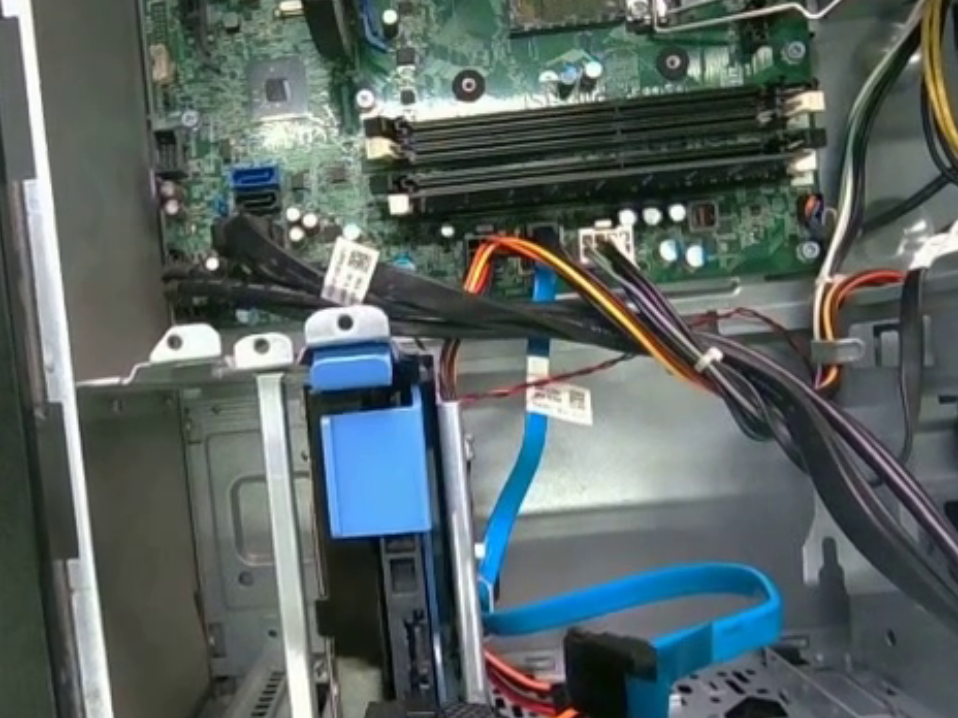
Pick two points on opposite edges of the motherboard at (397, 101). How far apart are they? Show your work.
Real size ≈ 24.1 cm
Endpoints: (151, 101), (818, 101)
Size in pixels = 818 - 151 = 667 px
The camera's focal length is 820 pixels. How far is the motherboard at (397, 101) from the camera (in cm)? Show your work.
Depth = focal length * real size / size in pixels = 820 * 24.1 / 667 = 29.6 cm
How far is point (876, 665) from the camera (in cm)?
29.8
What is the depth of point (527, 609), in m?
0.223
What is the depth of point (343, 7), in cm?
25.8
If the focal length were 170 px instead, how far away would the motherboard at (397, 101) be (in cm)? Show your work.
Depth = focal length * real size / size in pixels = 170 * 24.1 / 667 = 6.1 cm
